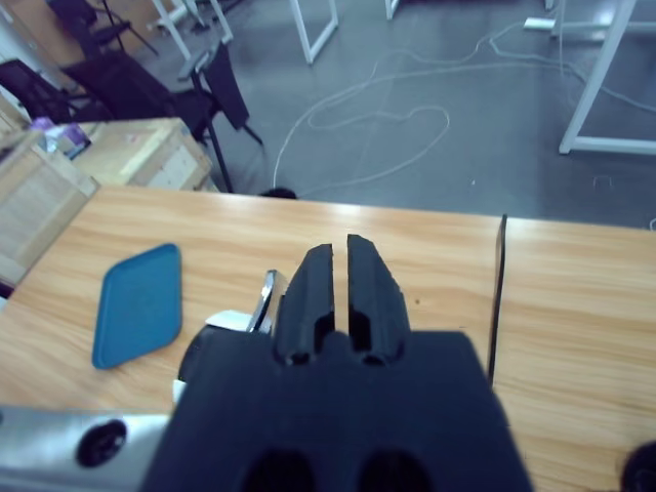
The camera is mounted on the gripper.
> Which of the point at (x=435, y=52) and the point at (x=147, y=18) is the camera farther from?
The point at (x=147, y=18)
> Which of the point at (x=443, y=162) and the point at (x=410, y=120) is the camera farther from?
The point at (x=410, y=120)
> Which of the point at (x=374, y=240) and the point at (x=104, y=68) is the camera farther from?
The point at (x=104, y=68)
> Need depth of the point at (x=114, y=19) from the camera. Round it.
Around 3.3 metres
> Length of the straight line joining the point at (x=435, y=52) and the point at (x=114, y=19)? Round it.
Around 3.6 metres
